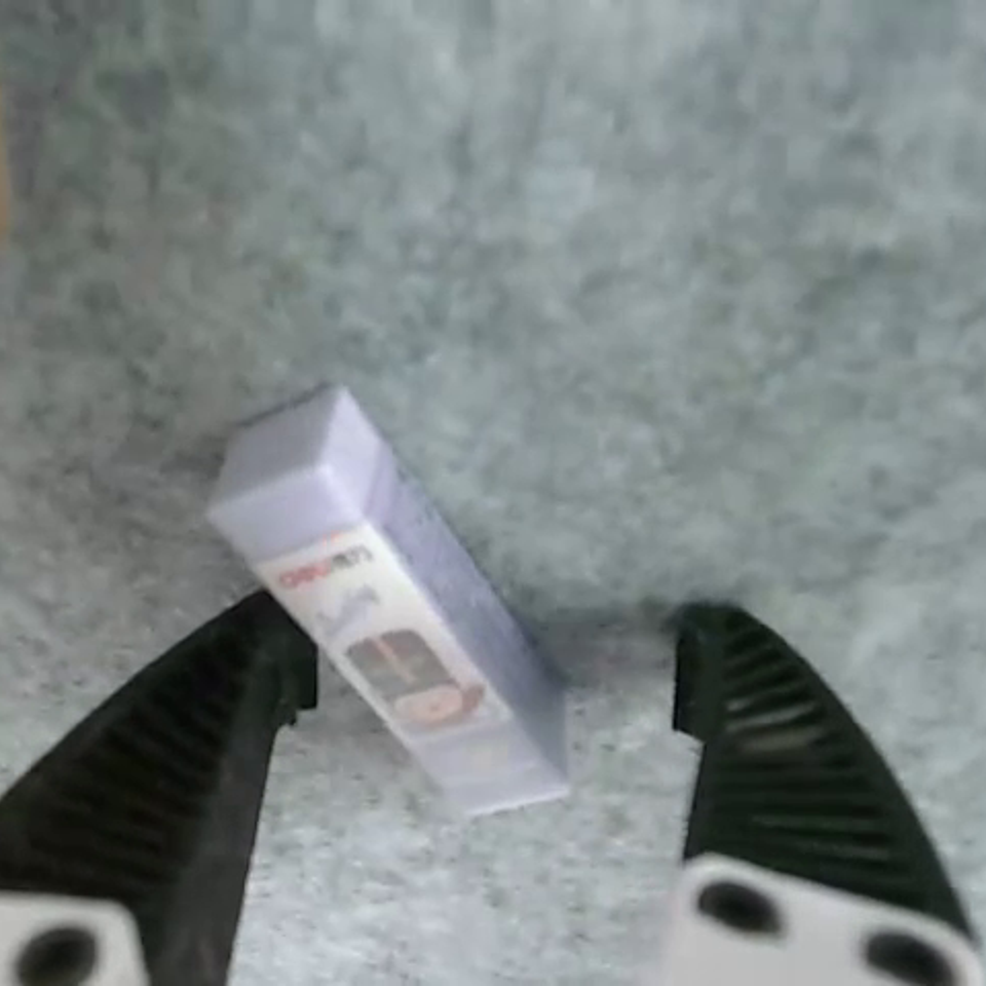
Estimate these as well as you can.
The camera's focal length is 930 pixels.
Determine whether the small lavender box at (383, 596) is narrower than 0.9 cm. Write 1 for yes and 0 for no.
0
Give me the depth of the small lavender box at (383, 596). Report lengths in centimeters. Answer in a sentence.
The small lavender box at (383, 596) sits about 11.1 cm away.
